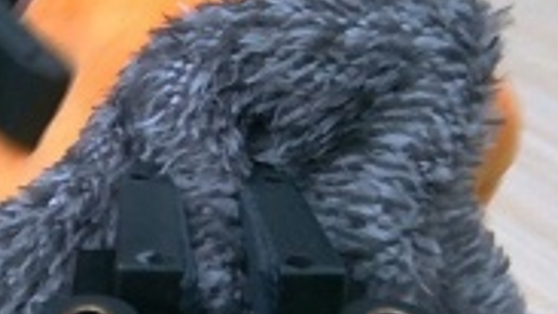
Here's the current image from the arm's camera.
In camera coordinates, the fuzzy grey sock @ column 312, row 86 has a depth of 0.097 m.
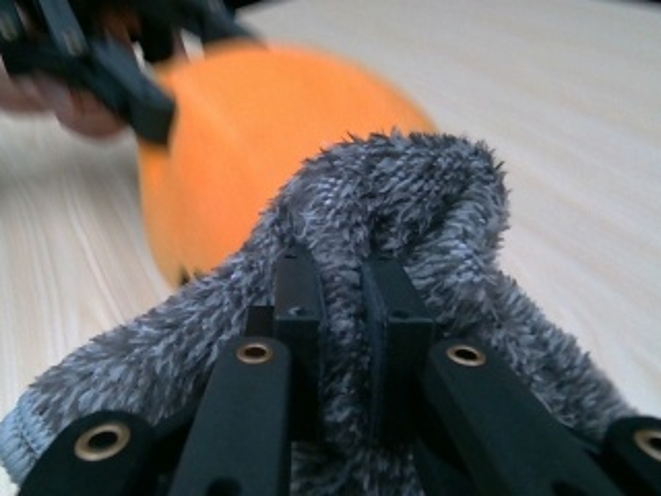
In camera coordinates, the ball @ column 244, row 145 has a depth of 0.128 m.
